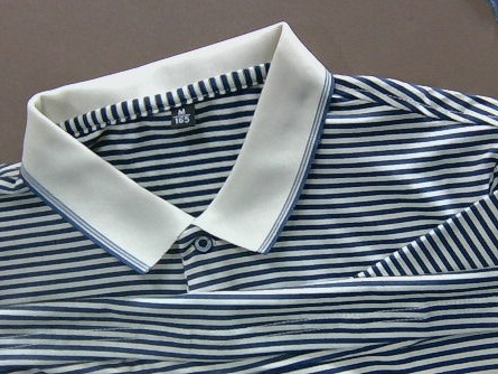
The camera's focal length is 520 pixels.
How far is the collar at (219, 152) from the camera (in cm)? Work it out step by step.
Physical size ≈ 16.9 cm
Opposite edges: (48, 203), (323, 122)
Apparent size = √((323 - 48)² + (203 - 122)²) = 287 px
Depth = focal length × physical size / apparent size = 520 × 16.9 / 287 = 30.6 cm
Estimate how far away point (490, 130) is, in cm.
30.6
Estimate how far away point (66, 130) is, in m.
0.31
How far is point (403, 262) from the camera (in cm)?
31.1
